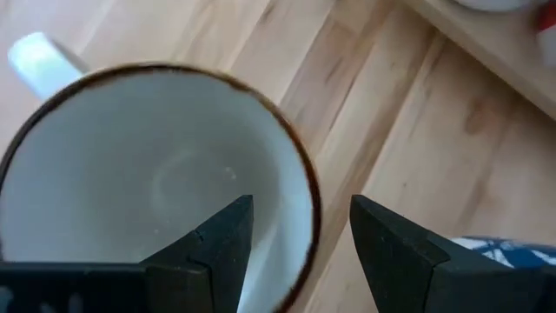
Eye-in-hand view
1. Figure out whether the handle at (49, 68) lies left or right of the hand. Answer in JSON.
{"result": "left"}
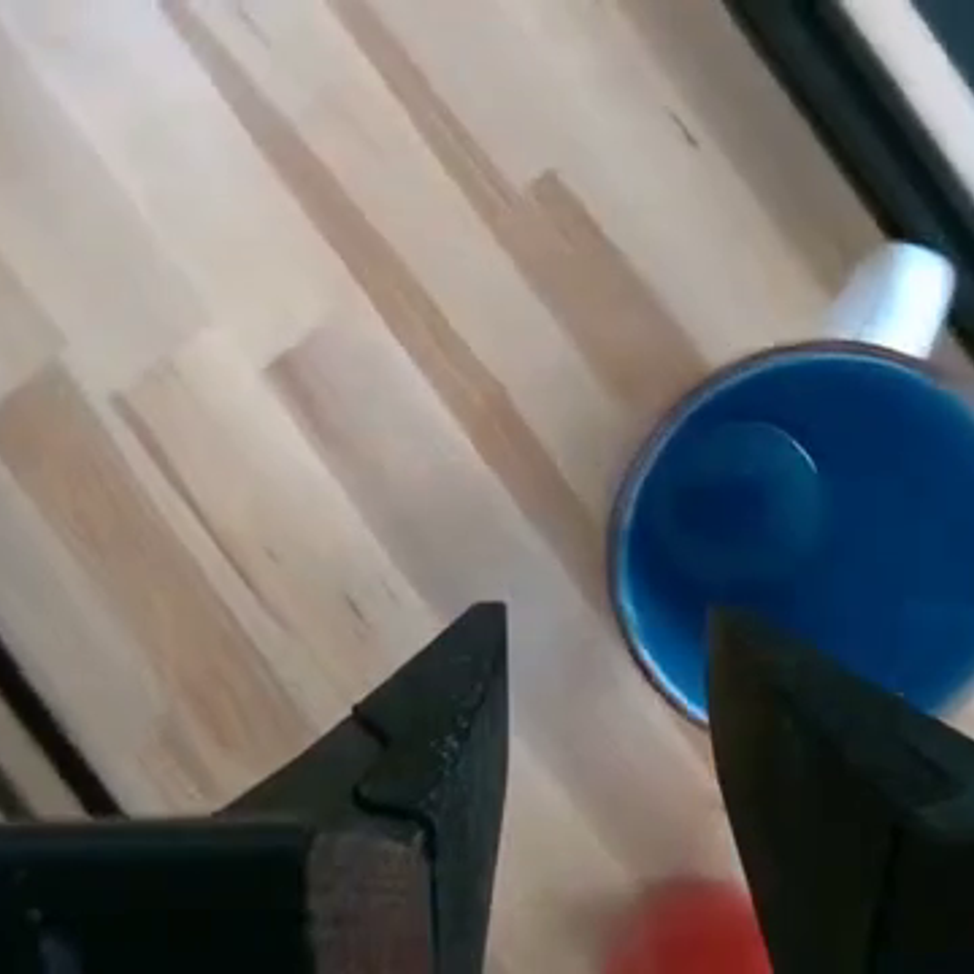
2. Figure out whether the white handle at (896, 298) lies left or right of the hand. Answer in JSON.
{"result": "right"}
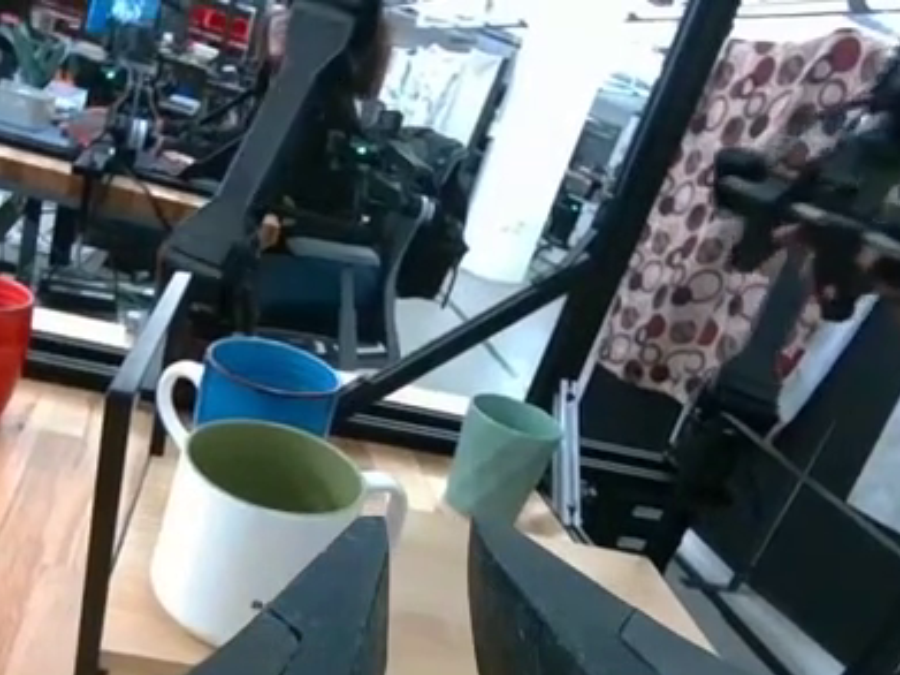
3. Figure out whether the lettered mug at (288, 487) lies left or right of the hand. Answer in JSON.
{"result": "left"}
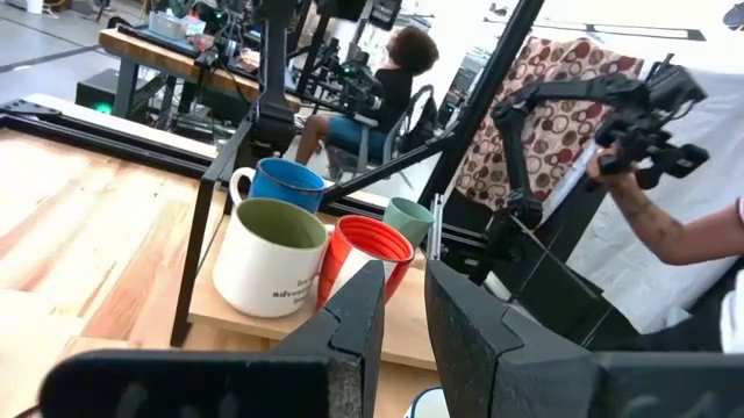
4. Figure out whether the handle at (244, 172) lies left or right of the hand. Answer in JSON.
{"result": "left"}
